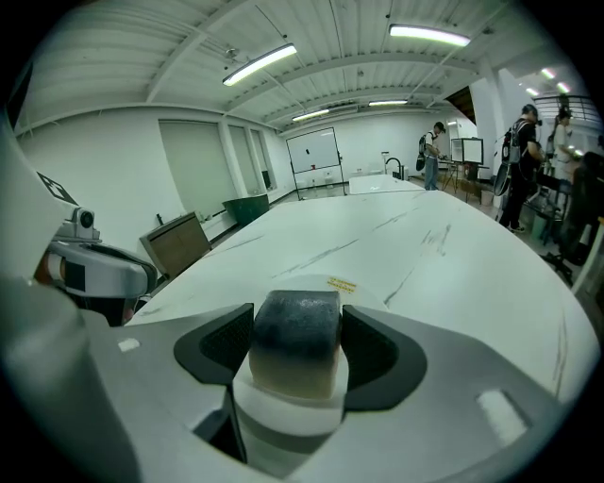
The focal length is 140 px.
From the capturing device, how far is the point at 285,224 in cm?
40.3

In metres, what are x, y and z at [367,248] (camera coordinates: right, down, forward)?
(0.114, 0.020, 0.226)

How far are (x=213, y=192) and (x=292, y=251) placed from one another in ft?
11.156

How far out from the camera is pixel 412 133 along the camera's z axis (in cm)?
358.0

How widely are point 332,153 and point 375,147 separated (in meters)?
2.596

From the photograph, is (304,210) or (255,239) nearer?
(255,239)

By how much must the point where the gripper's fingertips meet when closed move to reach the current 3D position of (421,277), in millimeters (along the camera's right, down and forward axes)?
(160, -1, 37)

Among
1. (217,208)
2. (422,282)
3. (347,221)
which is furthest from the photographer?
(217,208)

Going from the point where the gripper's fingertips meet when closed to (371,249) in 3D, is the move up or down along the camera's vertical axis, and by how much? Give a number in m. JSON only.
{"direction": "up", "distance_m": 0.032}

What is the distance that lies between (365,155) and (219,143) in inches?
186.96

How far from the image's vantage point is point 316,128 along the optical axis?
4.575m

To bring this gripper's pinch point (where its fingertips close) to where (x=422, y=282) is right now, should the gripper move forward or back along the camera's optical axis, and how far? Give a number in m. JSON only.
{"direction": "forward", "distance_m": 0.031}

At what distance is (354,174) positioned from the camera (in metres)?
4.835

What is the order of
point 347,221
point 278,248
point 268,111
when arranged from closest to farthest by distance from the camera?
1. point 278,248
2. point 347,221
3. point 268,111

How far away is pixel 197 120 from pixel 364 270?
3912mm

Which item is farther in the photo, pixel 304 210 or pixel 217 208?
pixel 217 208

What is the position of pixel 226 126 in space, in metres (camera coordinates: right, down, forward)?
(-1.838, -2.774, 2.826)

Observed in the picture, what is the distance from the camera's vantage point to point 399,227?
25.8cm

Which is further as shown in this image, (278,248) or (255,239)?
(255,239)

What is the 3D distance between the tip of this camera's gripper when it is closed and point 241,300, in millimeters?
110

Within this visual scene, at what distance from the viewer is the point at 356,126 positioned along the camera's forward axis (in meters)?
4.112

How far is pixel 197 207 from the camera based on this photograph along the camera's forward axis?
2.502 m

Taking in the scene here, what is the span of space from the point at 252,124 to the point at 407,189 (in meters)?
4.696

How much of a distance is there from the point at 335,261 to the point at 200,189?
130.80 inches

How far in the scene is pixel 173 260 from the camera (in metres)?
1.546

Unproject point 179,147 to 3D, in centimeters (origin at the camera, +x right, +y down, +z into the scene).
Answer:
(-230.9, -171.7, 197.5)

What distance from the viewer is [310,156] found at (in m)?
3.211
